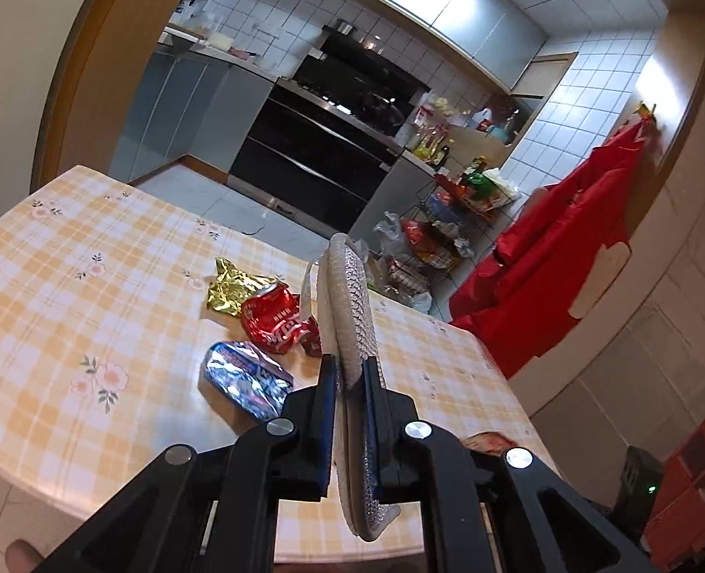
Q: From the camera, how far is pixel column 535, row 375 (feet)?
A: 3.4ft
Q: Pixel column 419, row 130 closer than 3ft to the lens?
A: No
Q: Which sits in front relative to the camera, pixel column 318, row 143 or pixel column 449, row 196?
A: Pixel column 449, row 196
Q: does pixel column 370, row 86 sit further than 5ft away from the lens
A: Yes
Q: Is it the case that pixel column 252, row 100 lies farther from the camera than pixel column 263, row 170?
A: No
